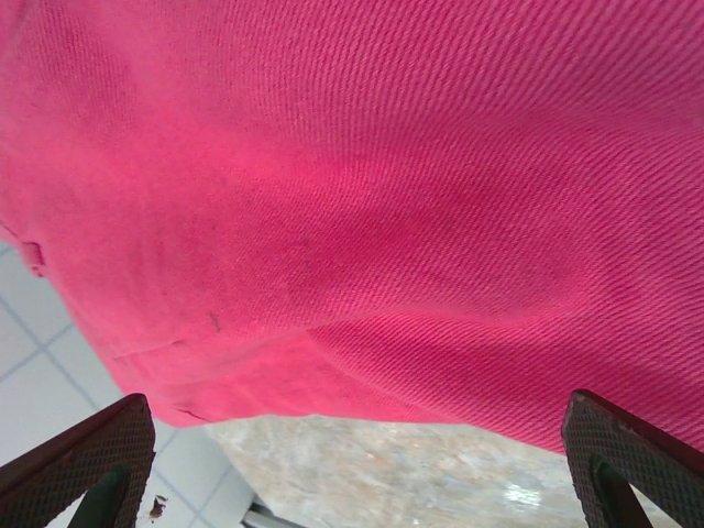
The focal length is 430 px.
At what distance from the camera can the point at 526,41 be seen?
82 millimetres

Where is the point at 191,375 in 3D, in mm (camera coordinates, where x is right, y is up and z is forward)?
(-71, -48, 192)

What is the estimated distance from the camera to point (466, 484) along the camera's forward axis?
21.1 cm

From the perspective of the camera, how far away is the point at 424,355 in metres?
0.133

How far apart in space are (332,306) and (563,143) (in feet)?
0.248

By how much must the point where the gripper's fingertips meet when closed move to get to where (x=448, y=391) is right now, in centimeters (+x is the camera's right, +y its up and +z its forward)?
(2.8, -0.4, 3.5)

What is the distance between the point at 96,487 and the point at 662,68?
0.447ft

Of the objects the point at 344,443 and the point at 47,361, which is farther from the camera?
the point at 47,361

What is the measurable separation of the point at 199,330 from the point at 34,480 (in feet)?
0.333

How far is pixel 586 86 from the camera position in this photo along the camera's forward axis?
3.39 inches

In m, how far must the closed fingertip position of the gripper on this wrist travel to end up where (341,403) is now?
0.079

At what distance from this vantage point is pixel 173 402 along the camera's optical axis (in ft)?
0.748

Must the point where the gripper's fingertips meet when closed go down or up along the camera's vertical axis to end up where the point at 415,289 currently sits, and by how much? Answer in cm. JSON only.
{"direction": "up", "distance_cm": 2.7}

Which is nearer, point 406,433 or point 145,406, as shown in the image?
point 145,406

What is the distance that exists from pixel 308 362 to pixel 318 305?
1.57 inches

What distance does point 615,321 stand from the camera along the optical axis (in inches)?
4.27

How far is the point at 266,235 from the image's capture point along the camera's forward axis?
141 mm

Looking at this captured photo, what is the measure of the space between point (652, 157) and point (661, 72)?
2.0 cm

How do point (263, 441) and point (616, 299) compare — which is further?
point (263, 441)

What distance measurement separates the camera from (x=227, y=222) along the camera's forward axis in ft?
0.482

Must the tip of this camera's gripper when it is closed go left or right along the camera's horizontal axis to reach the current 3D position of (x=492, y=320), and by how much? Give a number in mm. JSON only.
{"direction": "right", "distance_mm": 39}

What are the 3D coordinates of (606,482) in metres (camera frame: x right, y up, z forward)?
(0.049, -0.041, 0.082)

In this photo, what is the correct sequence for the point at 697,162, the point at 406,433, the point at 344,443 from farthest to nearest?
the point at 344,443 > the point at 406,433 > the point at 697,162

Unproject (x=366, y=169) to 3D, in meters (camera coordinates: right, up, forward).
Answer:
(0.004, 0.027, 0.118)

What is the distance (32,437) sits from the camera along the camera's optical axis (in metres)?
0.292

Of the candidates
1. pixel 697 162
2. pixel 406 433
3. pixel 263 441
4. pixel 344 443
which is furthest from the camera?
pixel 263 441

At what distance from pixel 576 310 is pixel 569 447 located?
0.117 ft
